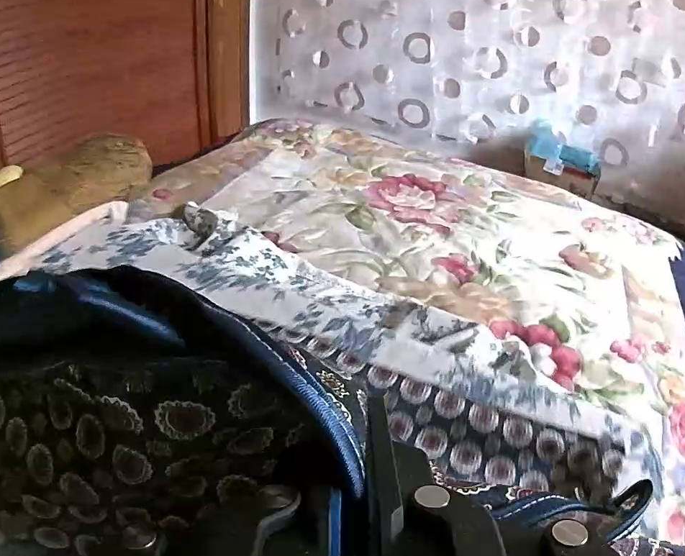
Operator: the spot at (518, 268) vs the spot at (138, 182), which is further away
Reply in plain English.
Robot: The spot at (518, 268) is farther.
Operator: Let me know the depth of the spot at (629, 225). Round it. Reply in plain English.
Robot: Roughly 112 centimetres.
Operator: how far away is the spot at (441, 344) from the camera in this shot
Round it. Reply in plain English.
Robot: Somewhere near 63 centimetres.
